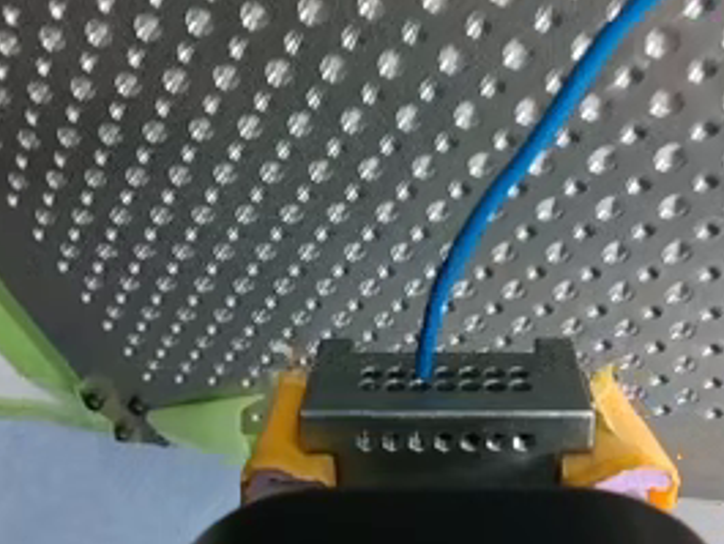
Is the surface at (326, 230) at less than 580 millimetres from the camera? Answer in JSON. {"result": true}
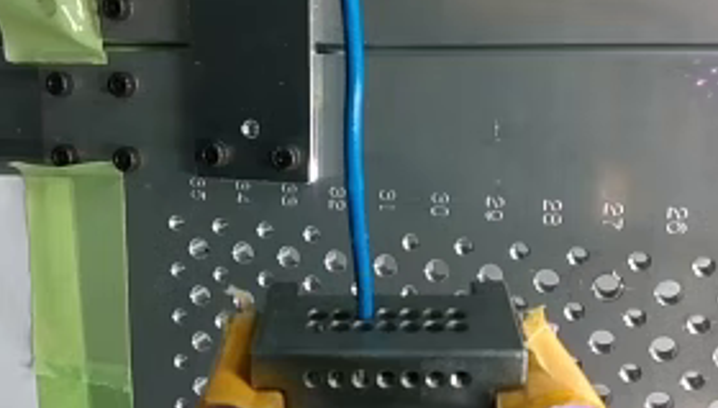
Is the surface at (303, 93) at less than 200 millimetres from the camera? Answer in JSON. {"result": false}
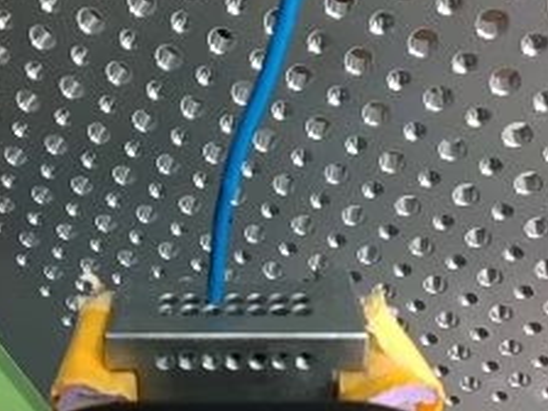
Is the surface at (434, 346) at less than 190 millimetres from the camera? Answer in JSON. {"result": false}
